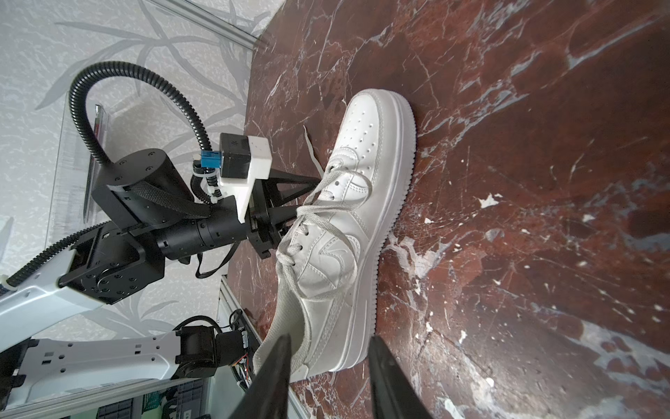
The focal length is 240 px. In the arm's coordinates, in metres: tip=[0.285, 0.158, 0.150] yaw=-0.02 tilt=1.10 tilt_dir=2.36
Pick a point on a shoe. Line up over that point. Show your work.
Shoe: pixel (329, 249)
Going straight down, the gripper lands at: (480, 304)
Gap right in the picture ≈ -0.086 m
Gap up in the picture ≈ 0.040 m
Picture right, in the arm's axes = (cos(yaw), sin(yaw)) = (cos(-0.02), sin(-0.02)) = (1.000, -0.020)
Picture up, in the arm's axes = (-sin(yaw), cos(yaw)) = (0.020, 1.000)
Move = gap right × picture right + gap up × picture up = -0.086 × (1.000, -0.020) + 0.040 × (0.020, 1.000) = (-0.085, 0.042) m
Target = tip + move = (0.285, 0.158) + (-0.085, 0.042) = (0.200, 0.200) m
Distance to move = √((-0.085)² + 0.042²) = 0.095 m
Lined up to begin with (within 0.02 m)? 0.095 ≥ 0.02, so no
